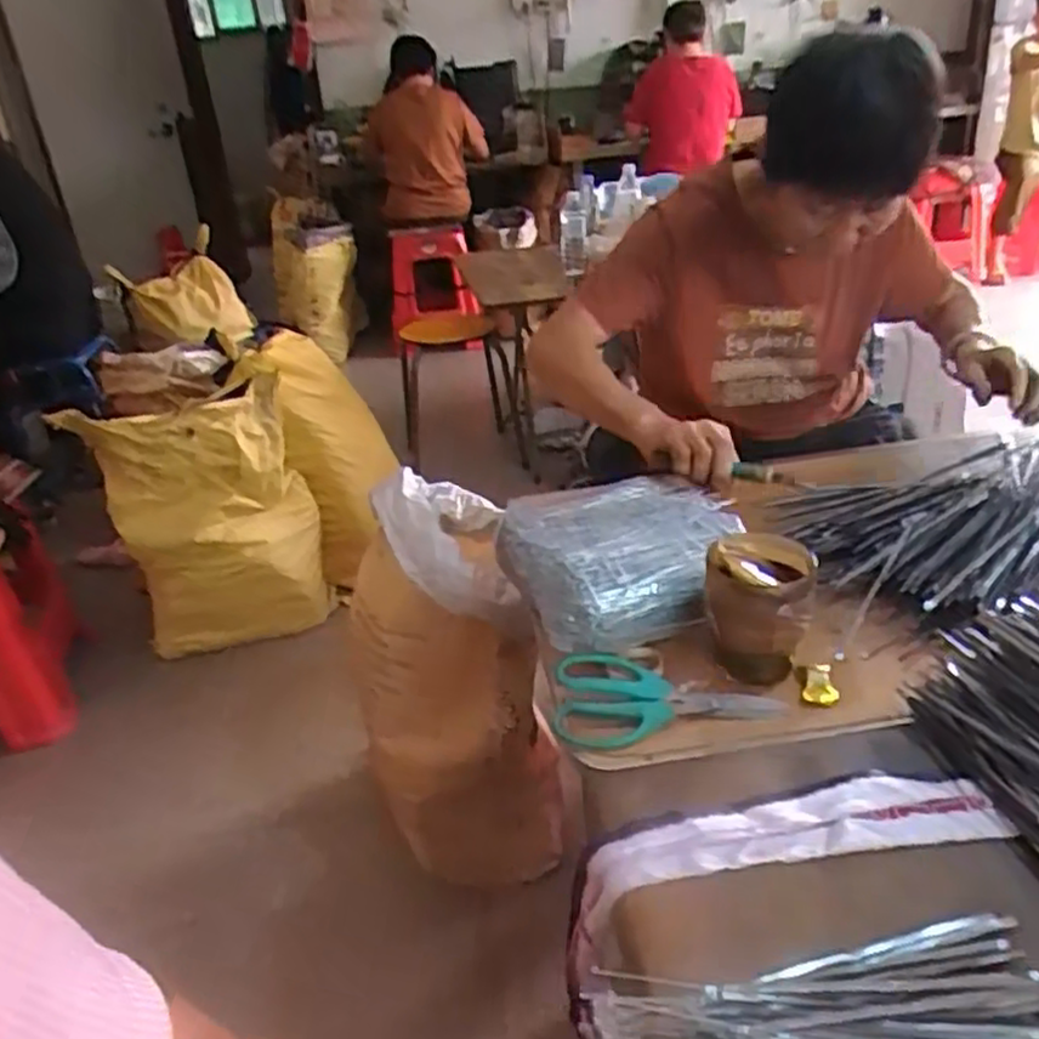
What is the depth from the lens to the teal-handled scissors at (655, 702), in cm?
69.1
